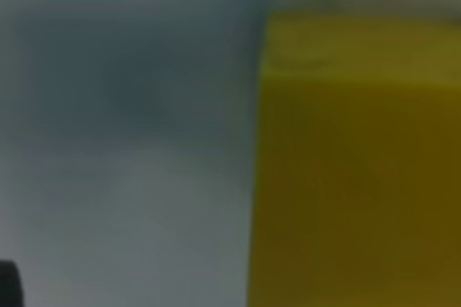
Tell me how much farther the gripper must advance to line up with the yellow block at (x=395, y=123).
5 mm.
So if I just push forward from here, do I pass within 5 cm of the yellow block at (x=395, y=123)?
Yes.
